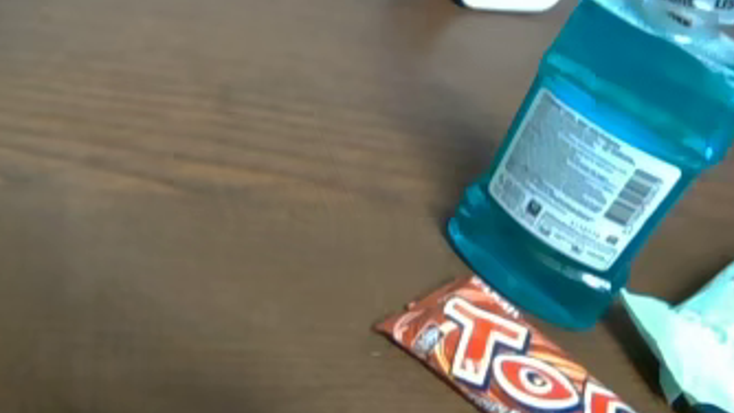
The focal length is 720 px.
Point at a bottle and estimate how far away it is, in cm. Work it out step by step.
Pixel: (644, 93)
Edge pixels: (562, 35), (731, 142)
Span in the image = sqrt((731 - 562)**2 + (142 - 35)**2) = 200 px
Real span ~ 6.6 cm
Depth = focal length * real span / span in the image = 720 * 6.6 / 200 = 23.8 cm
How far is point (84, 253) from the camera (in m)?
0.280
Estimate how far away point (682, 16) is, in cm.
22.6
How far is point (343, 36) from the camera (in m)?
0.439
